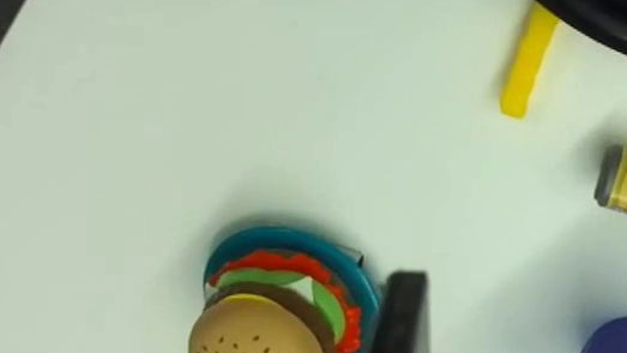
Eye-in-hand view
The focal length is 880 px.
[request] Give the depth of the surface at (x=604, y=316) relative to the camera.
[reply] About 40.4 centimetres.
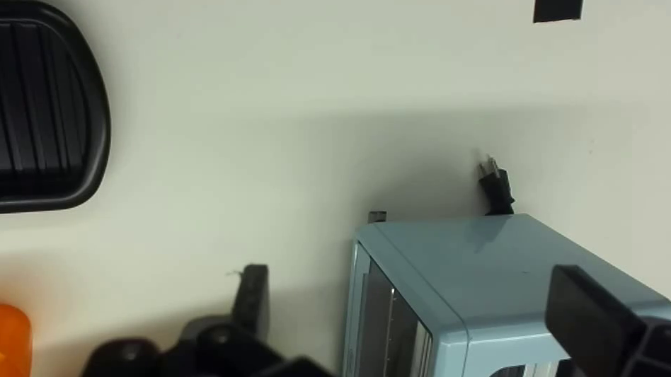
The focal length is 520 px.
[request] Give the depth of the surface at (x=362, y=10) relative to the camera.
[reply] About 44.0 centimetres.
